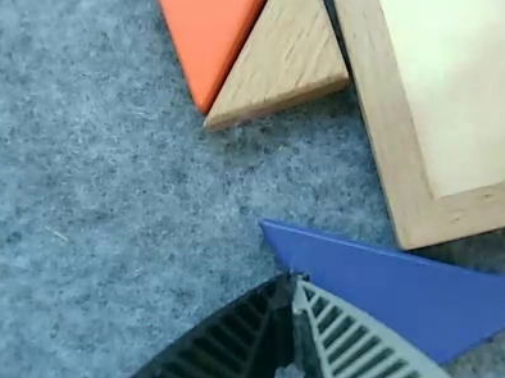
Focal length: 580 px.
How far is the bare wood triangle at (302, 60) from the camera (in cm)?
12.8
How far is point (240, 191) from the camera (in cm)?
13.4
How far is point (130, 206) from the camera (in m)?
0.14
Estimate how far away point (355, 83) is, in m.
0.13
